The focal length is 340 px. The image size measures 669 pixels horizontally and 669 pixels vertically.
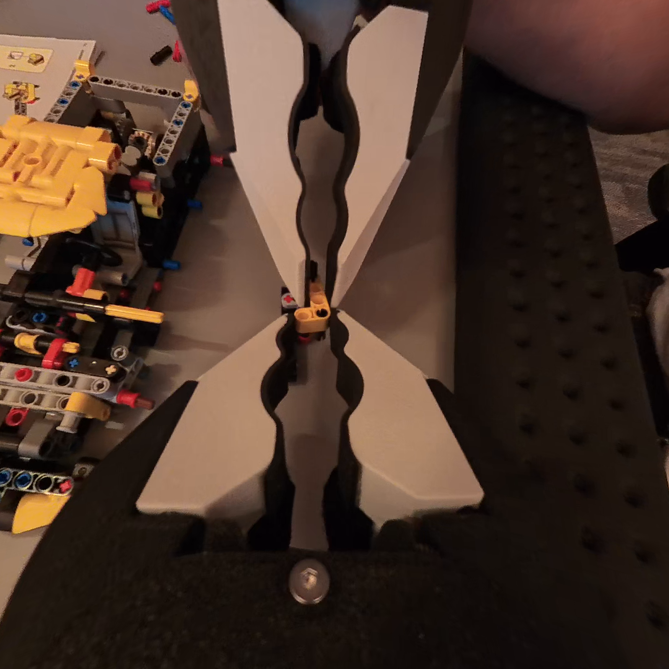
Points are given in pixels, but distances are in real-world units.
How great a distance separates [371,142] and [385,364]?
79mm

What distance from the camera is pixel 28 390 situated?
0.141m

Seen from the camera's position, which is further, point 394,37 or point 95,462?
point 95,462

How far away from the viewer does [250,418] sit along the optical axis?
8.1 cm

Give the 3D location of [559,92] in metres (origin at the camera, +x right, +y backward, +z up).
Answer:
(0.163, -0.262, 0.175)

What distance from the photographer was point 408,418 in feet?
0.272

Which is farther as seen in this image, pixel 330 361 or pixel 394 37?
pixel 330 361

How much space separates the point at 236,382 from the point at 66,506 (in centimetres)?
4.4

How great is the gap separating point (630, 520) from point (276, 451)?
16.6 cm

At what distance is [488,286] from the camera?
194 millimetres

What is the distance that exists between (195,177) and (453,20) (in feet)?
0.544

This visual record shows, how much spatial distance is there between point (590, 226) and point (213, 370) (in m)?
0.246

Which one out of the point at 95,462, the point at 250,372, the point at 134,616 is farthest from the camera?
the point at 95,462

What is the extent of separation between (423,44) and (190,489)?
145 millimetres

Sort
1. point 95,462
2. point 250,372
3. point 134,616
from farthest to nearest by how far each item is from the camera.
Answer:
point 95,462
point 250,372
point 134,616

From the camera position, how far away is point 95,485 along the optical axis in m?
0.063

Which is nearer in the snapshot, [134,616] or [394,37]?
[134,616]

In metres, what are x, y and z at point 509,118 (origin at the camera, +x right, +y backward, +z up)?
(0.127, -0.261, 0.157)

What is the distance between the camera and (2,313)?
162mm

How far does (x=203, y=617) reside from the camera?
4.3cm

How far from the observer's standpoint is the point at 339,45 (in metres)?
0.135

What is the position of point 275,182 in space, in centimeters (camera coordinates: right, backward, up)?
(-2.1, -12.1, 5.3)

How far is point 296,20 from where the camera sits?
12.7 cm
